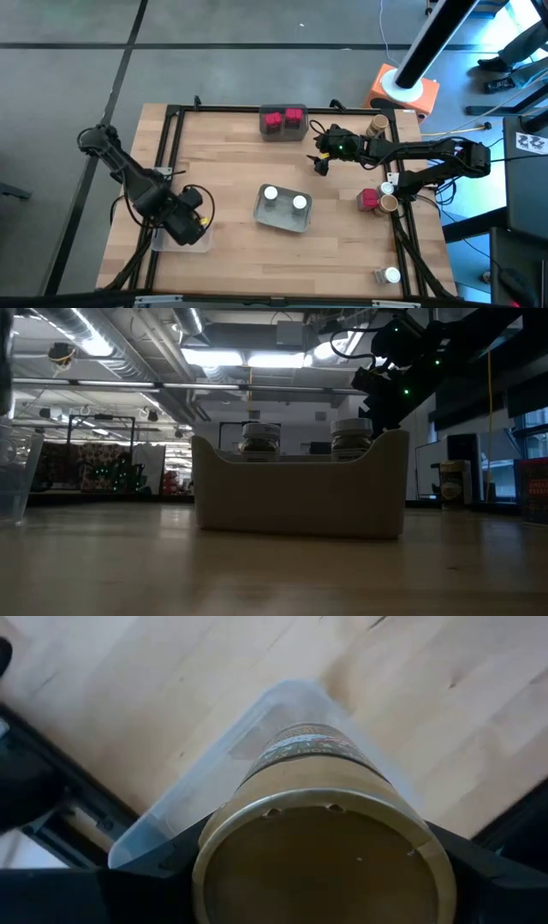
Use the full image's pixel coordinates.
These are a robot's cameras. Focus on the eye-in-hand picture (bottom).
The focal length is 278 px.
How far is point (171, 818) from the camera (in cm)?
27.9
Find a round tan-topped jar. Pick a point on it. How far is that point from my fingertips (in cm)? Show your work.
Where the fingertips would meet: at (302, 821), depth ≈ 11.0 cm
Round tan-topped jar: at (321, 830), depth ≈ 6.4 cm
Forward = object depth - fingertip depth = 6.4 - 11.0 = -4.6 cm
Right of the fingertips ≈ 0.0 cm
Down from the fingertips ≈ -0.6 cm
Straight-line distance = √(forward² + right² + down²) = √((-4.6)² + 0.0² + (-0.6)²) = 4.6 cm
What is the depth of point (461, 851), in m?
0.069
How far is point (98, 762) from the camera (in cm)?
26.3
